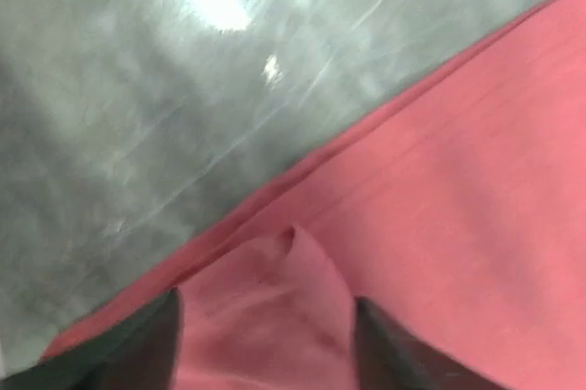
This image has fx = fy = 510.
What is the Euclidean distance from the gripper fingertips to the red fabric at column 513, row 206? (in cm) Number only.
11.5

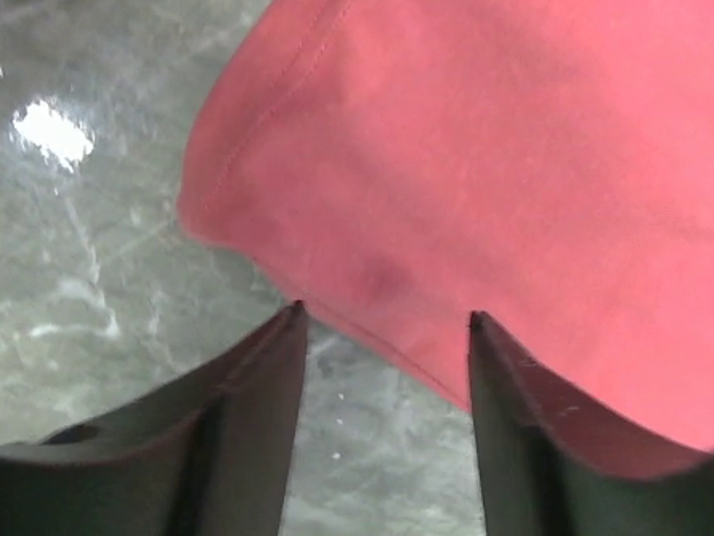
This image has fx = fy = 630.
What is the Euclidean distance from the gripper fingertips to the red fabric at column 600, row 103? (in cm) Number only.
12.1

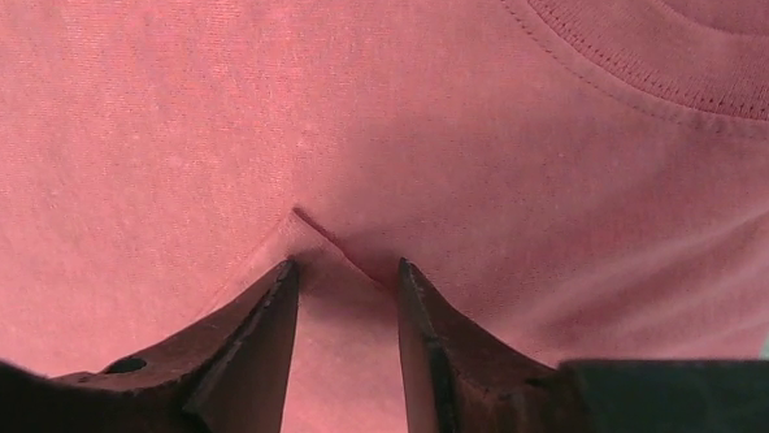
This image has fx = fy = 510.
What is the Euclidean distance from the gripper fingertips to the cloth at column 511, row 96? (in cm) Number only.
6.7

